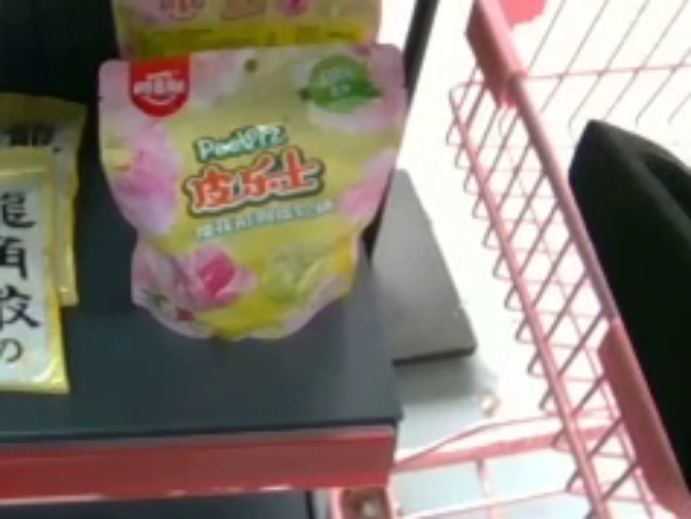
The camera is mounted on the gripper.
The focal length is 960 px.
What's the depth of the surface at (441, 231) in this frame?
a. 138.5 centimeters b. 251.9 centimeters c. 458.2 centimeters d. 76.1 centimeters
a.
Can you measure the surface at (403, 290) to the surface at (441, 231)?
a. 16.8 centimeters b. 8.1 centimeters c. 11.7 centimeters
c.
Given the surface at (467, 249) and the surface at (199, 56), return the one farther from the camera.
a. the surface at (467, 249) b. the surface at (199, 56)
a.
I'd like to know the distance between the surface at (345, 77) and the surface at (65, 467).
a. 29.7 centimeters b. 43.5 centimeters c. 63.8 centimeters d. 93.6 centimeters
a.
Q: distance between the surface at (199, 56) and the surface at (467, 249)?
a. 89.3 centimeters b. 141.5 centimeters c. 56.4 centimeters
a.
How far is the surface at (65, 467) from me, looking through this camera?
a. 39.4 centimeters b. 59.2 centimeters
b.
